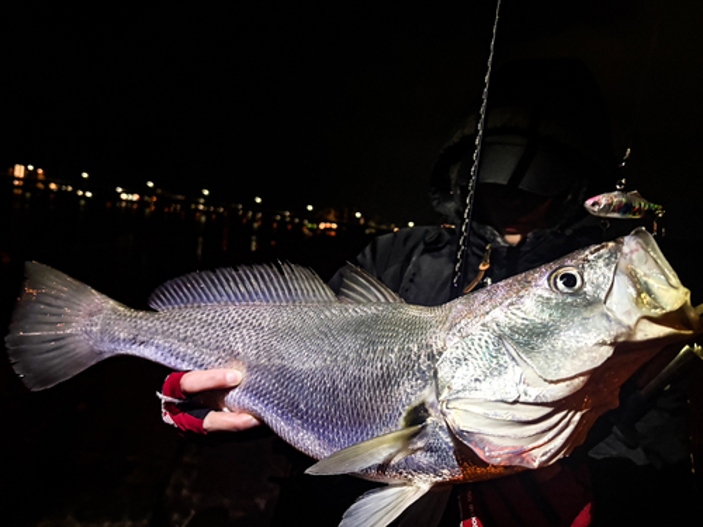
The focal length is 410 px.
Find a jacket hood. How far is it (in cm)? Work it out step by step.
Location: (532, 141)
Edge pixels: (430, 194), (603, 104)
Size in the image = sqrt((603 - 430)**2 + (194 - 104)**2) = 195 px
Physical size ~ 25.2 cm
Depth = focal length * physical size / size in the image = 410 * 25.2 / 195 = 53.0 cm
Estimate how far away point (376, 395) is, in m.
0.349
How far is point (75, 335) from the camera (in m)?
0.450
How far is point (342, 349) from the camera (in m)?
0.377
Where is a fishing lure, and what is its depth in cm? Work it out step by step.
Location: (622, 205)
Edge pixels: (584, 204), (662, 207)
Size in the image = sqrt((662 - 584)**2 + (207 - 204)**2) = 78 px
Physical size ~ 8.6 cm
Depth = focal length * physical size / size in the image = 410 * 8.6 / 78 = 45.2 cm
